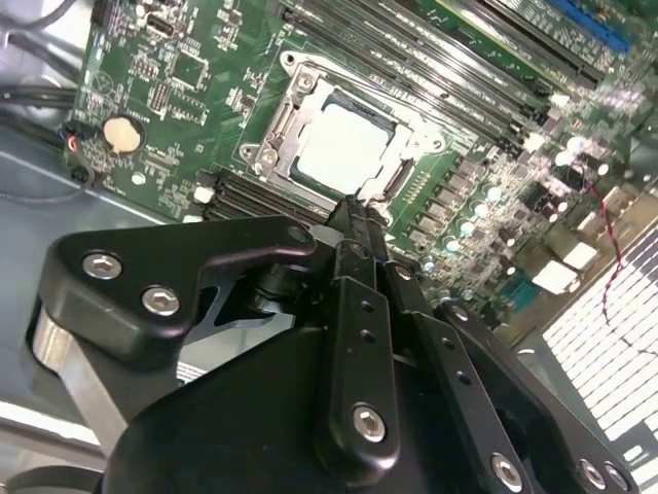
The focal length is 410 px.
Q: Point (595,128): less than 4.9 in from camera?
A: No
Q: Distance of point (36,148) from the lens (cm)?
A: Maybe 24.8 cm.
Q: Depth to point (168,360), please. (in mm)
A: Estimated at 70 mm.
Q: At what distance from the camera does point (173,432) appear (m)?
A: Somewhere near 0.055 m.
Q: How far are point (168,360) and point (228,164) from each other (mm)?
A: Approximately 186 mm.
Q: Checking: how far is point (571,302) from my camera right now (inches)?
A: That's 9.7 in.
